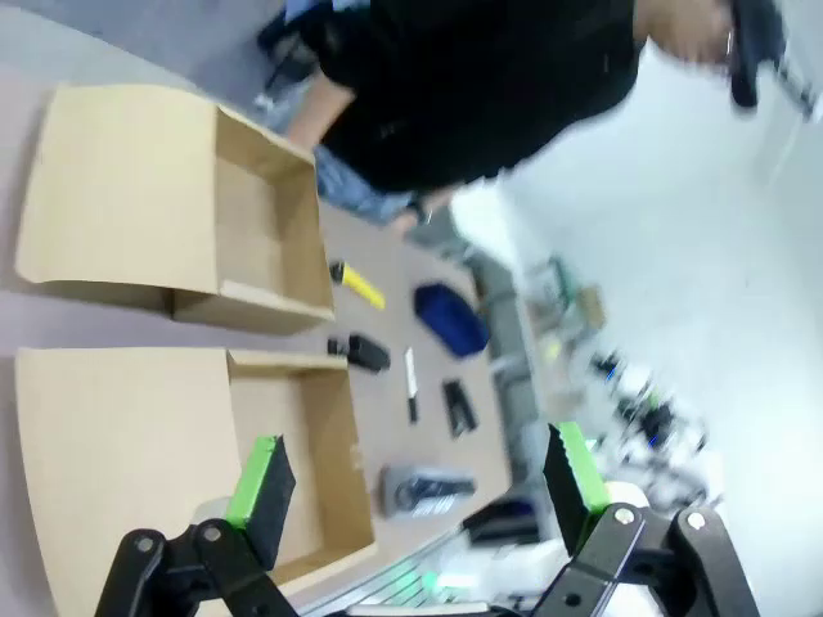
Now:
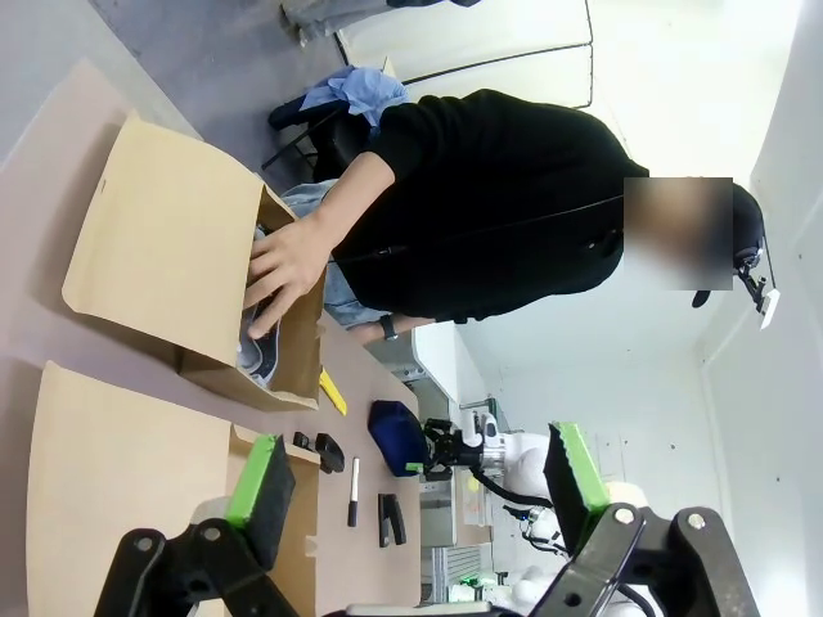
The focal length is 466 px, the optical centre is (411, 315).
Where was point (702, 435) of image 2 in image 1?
[777, 266]
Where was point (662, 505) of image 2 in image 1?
[748, 344]
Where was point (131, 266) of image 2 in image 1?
[86, 228]
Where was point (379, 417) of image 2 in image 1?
[426, 302]
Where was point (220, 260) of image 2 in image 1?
[179, 189]
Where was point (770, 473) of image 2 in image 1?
out of view
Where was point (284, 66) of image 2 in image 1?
out of view
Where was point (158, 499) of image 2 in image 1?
[162, 449]
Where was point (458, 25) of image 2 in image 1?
out of view
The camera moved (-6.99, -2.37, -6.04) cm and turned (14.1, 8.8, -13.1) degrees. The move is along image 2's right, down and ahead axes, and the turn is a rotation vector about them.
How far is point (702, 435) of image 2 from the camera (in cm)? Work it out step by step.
Same point in image 1: (777, 266)
Lens distortion: too large to triangulate
Depth by eye ≈ 317.0 cm
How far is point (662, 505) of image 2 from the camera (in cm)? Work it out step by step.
Same point in image 1: (748, 344)
Lens distortion: too large to triangulate
Depth by eye ≈ 295.2 cm
